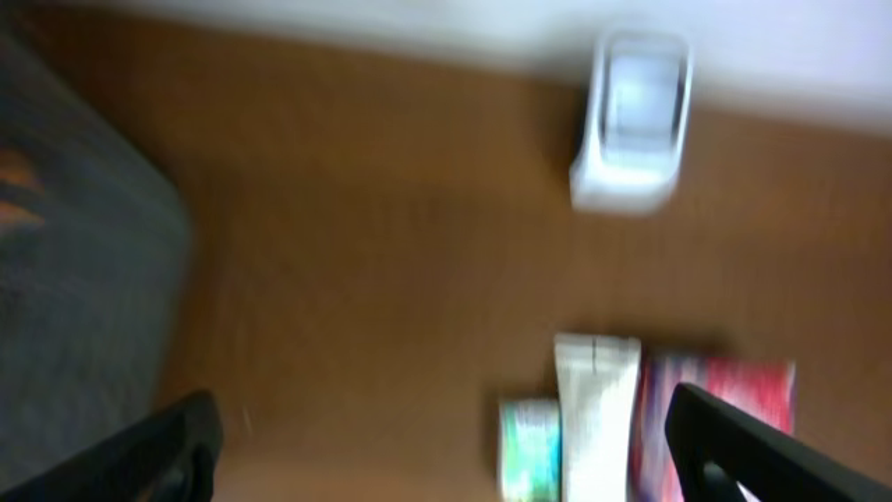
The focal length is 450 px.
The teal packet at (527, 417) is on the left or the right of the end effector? right
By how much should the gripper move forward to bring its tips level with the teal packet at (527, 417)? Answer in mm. roughly 223 mm
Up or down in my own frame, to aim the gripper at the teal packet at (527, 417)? down
